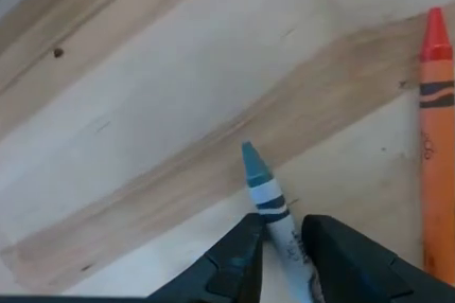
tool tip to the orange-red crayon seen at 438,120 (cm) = 5.3
